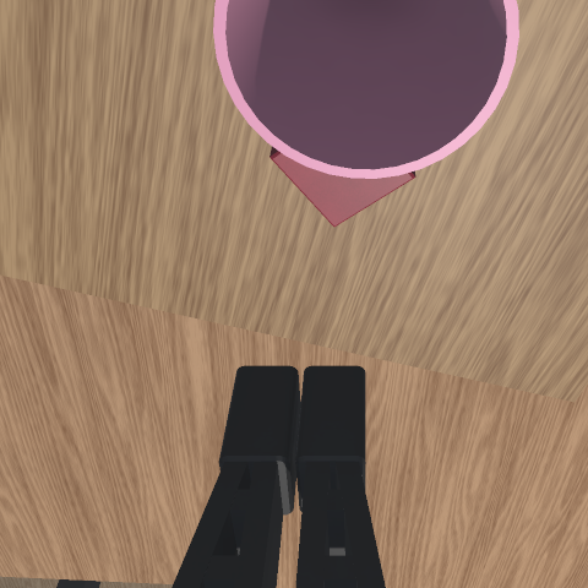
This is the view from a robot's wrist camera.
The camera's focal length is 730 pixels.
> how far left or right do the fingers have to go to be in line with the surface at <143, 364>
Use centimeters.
Left 11.4 cm.
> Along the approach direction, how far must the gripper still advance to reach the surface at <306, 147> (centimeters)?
About 10.1 cm.
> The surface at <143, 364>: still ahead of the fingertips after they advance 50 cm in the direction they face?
No.
